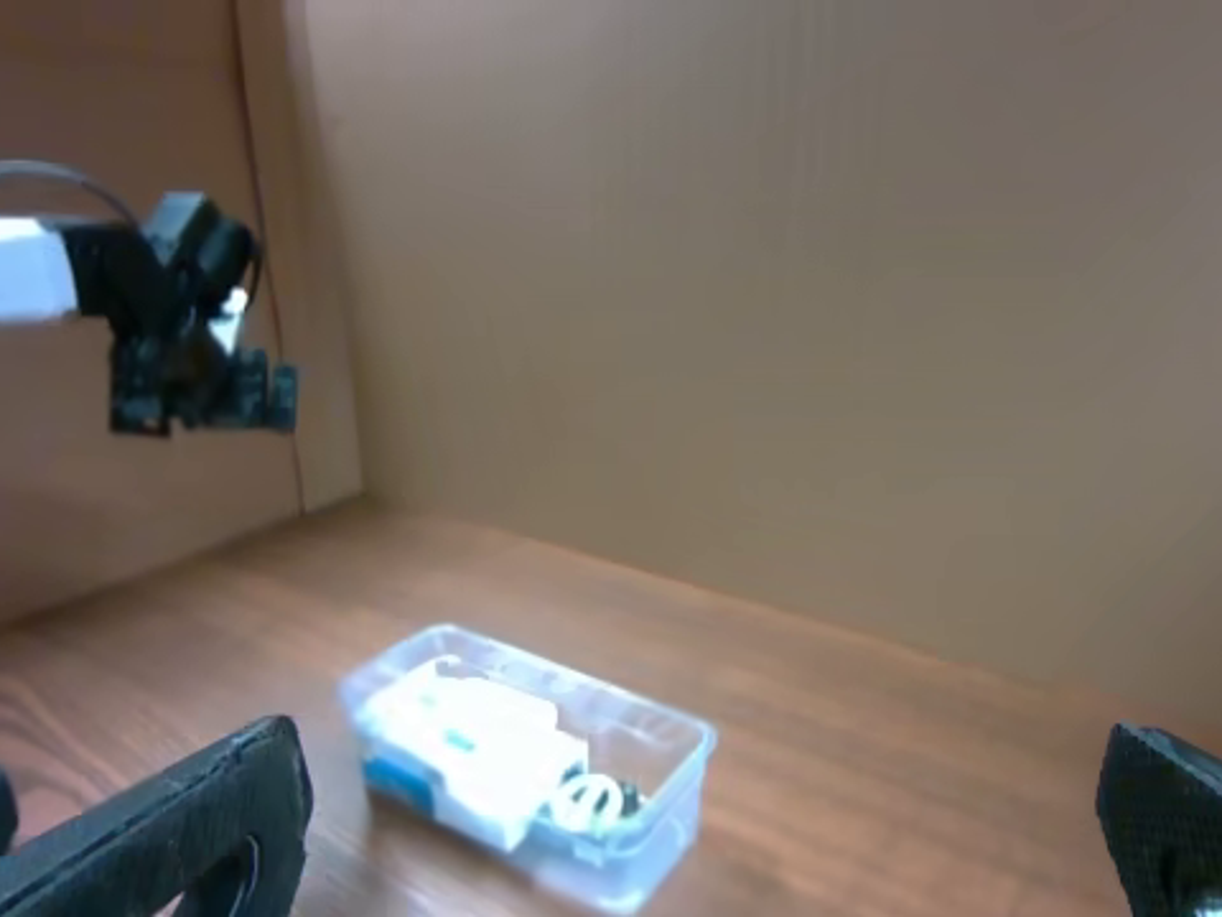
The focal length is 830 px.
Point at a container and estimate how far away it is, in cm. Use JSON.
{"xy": [640, 742], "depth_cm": 70.8}
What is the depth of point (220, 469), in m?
1.18
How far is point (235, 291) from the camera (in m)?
0.66
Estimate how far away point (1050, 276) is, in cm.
77.3
